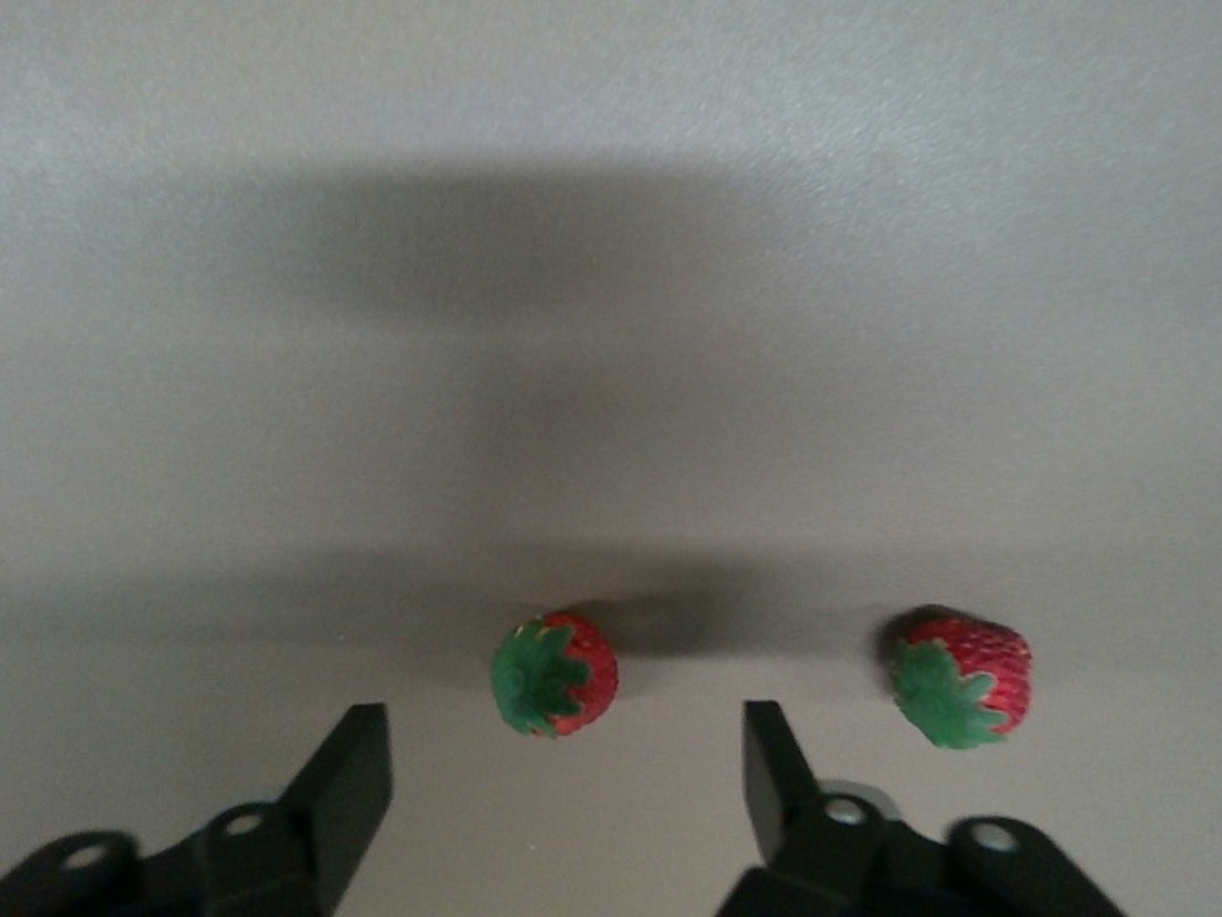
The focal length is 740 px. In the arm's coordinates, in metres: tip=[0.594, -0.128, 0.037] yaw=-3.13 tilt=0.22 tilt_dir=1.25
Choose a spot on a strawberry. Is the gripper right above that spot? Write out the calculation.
Strawberry: at (554, 667)
Spot straight below the gripper: (579, 665)
Gap right in the image ≈ -0.006 m
Gap up in the image ≈ 0.000 m
Image right, in the arm's axes = (cos(yaw), sin(yaw)) = (cos(-3.13), sin(-3.13)) = (-1.000, -0.012)
Image up, in the arm's axes = (-sin(yaw), cos(yaw)) = (0.012, -1.000)
Move = gap right × image right + gap up × image up = -0.006 × (-1.000, -0.012) + 0.000 × (0.012, -1.000) = (0.006, 0.000) m
Target = tip + move = (0.594, -0.128) + (0.006, 0.000) = (0.600, -0.128) m
Distance to move = √(0.006² + 0.000²) = 0.006 m
Lined up (within 0.02 m)? 0.006 < 0.02, so yes
